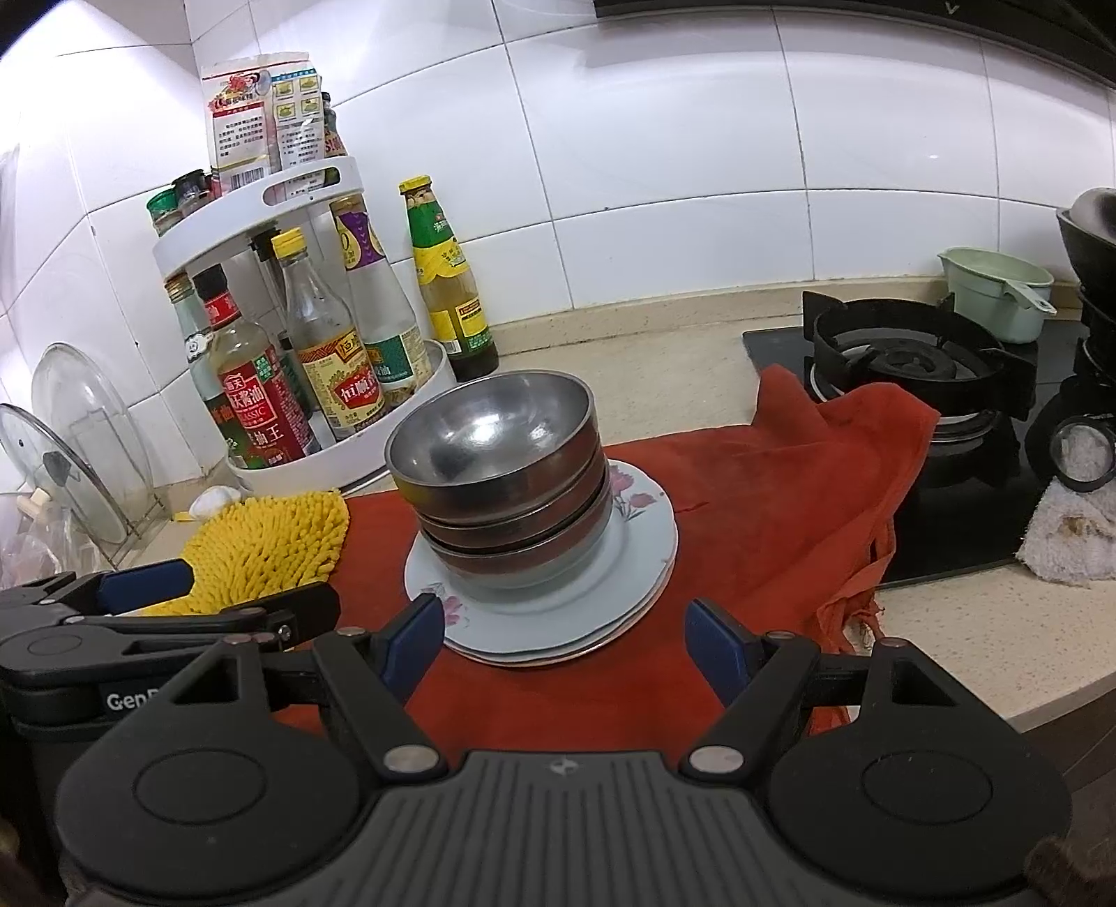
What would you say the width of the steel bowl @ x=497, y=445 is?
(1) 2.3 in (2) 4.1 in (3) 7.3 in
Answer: 2
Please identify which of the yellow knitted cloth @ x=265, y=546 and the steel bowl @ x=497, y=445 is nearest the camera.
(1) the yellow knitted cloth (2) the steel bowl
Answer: 2
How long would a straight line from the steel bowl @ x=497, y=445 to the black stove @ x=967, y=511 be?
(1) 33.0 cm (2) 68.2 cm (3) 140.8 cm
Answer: 1
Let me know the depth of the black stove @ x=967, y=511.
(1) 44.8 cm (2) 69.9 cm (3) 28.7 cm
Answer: 3
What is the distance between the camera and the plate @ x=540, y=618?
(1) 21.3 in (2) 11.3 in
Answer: 2
